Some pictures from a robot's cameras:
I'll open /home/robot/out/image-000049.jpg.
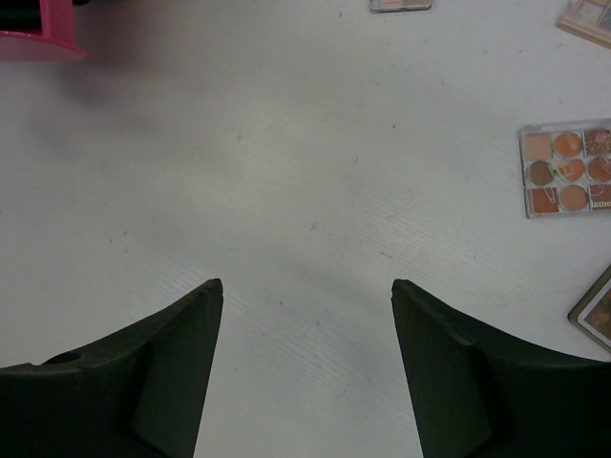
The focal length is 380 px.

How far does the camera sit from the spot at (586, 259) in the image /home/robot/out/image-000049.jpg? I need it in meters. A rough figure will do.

About 0.28 meters.

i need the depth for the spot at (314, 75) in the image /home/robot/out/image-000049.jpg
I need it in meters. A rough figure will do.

About 0.32 meters.

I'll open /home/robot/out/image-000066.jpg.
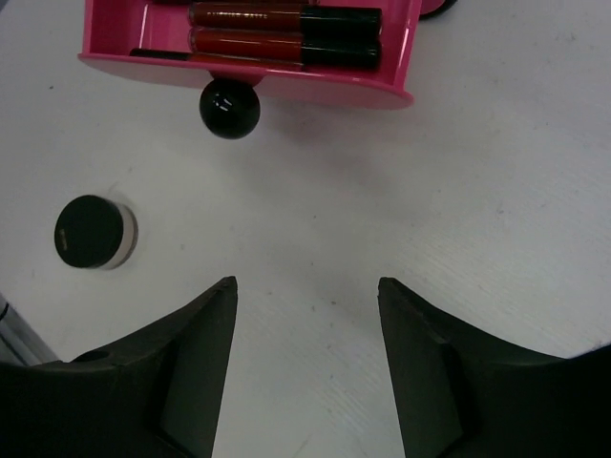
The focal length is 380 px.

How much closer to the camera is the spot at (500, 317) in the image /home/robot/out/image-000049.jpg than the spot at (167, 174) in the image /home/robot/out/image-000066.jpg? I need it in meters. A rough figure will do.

0.05 meters.

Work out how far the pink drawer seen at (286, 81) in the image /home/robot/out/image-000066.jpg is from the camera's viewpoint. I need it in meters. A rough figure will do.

About 0.17 meters.

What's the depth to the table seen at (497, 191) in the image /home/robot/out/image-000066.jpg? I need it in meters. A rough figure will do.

About 0.26 meters.

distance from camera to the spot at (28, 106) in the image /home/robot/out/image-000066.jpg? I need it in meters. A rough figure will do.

About 0.38 meters.

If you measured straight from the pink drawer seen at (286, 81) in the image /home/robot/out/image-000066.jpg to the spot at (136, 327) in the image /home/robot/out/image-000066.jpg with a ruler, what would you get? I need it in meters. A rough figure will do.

About 0.24 meters.

